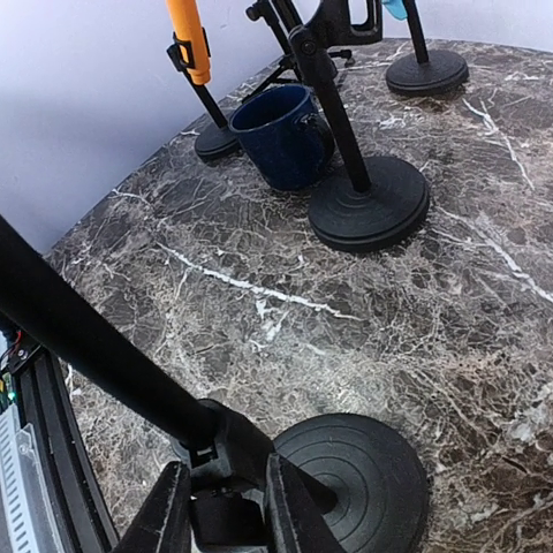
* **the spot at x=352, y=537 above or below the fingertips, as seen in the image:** Below.
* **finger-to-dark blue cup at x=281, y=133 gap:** 31.6 centimetres.
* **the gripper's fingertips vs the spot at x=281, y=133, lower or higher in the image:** Lower.
